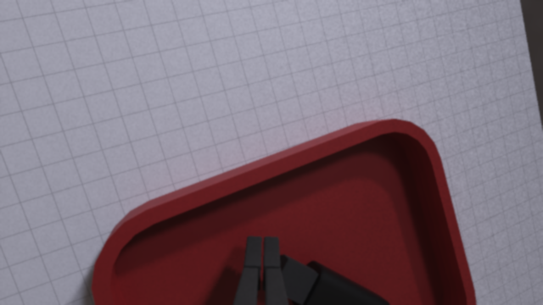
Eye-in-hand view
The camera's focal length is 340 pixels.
### How far into the scene is point (350, 85), counting from the camera?
[A] 14.6 cm
[B] 9.4 cm
[A] 14.6 cm

### What's the camera's distance to the plug near (323, 285)?
[A] 79.8 cm
[B] 43.1 cm
[C] 23.3 cm
[D] 12.6 cm
[D] 12.6 cm

### How far is the tray near (315, 214) located from point (323, 257) in centimeters?
1.9 cm

### What depth does the camera see point (361, 181) at?
[A] 14.6 cm
[B] 28.9 cm
[A] 14.6 cm

### The tray near (315, 214) — depth?
[A] 26.9 cm
[B] 51.6 cm
[C] 14.0 cm
[D] 7.3 cm
[C] 14.0 cm

### Now determine: point (525, 69) or point (323, 257), which is farther from the camera?
[A] point (323, 257)
[B] point (525, 69)
[B] point (525, 69)

